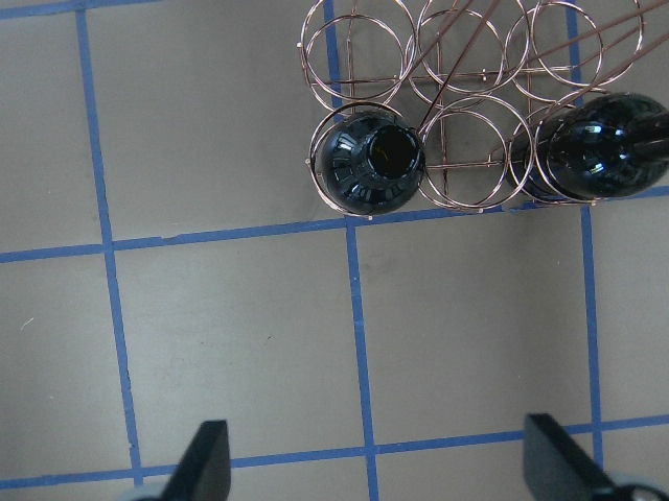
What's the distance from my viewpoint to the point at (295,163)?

481 mm.

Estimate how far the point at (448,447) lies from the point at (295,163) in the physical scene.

333 mm.

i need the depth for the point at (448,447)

504 mm.

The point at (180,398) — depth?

498 mm.

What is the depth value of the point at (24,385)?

497 mm.

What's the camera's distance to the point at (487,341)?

495 mm.

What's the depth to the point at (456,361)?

496 mm.

